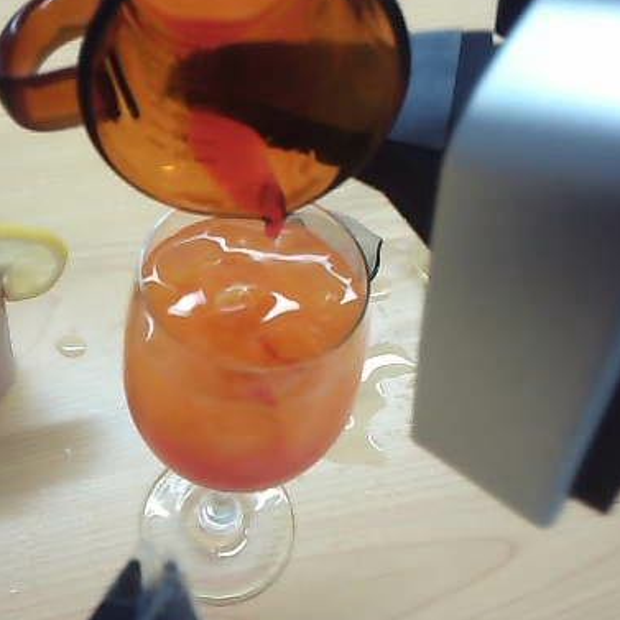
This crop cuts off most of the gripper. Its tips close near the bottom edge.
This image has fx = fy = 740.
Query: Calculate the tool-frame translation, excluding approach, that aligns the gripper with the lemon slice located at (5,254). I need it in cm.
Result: 8.6 to the left / 6.2 down
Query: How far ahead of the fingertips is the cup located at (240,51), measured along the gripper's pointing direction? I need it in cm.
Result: 8.4
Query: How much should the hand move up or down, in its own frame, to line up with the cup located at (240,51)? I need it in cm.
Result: 5.0 up
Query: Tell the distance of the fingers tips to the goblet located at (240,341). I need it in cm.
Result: 11.0
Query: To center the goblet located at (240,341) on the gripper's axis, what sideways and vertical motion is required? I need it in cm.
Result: 1.4 to the right / 3.0 down
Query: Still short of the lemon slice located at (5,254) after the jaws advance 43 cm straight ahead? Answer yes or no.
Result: No
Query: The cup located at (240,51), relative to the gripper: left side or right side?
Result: right
